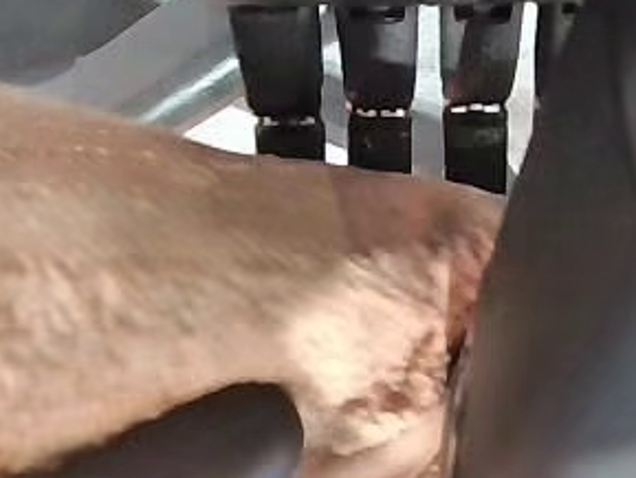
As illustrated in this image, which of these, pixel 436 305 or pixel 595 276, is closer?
pixel 595 276

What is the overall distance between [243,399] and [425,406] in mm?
31

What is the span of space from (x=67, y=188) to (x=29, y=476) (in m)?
0.046

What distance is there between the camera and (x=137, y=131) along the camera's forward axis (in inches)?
5.15

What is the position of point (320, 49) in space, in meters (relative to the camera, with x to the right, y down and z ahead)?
(0.000, -0.040, 0.139)

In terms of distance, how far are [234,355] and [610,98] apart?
0.081m

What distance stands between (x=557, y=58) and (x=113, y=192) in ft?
0.276

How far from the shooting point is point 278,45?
0.431ft

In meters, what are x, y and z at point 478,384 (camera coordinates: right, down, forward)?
(0.023, 0.020, 0.094)

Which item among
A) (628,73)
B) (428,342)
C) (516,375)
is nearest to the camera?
(628,73)

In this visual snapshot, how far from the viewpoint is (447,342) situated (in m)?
0.119

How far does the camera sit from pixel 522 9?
122mm

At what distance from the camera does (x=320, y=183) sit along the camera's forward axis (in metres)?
0.133

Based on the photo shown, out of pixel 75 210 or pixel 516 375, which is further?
pixel 75 210

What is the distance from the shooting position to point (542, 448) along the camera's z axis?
3.22 inches

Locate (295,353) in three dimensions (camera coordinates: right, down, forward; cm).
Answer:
(-0.3, 2.0, 12.0)

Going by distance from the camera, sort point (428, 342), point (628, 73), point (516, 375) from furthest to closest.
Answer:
point (428, 342)
point (516, 375)
point (628, 73)

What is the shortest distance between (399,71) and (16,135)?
0.074 meters

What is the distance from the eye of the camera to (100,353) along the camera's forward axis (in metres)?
0.119

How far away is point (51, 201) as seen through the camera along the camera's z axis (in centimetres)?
12.4

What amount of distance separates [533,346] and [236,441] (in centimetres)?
5.5

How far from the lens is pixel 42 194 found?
124mm

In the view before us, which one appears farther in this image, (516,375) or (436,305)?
(436,305)
